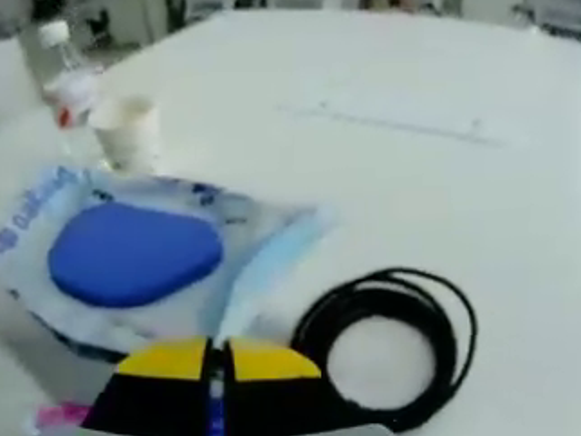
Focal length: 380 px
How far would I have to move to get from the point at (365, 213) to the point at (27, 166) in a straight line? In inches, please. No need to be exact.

That's roughly 17 inches.

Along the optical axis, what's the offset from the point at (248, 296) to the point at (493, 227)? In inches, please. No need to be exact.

Roughly 6 inches farther from the camera.

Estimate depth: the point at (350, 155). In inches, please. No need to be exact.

Its depth is about 15 inches.

